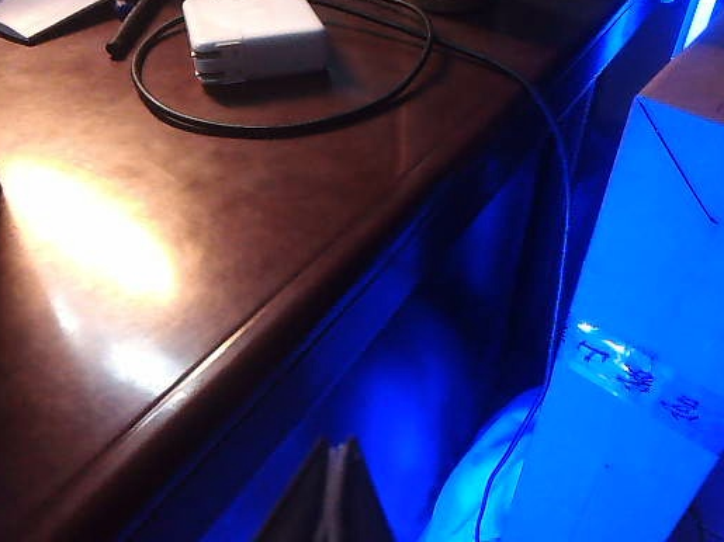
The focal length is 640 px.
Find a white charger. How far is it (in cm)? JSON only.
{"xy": [257, 32], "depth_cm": 37.8}
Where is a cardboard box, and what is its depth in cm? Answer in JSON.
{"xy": [712, 261], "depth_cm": 33.7}
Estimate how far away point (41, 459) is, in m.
0.194
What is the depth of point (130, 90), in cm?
37.6
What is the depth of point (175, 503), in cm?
20.6
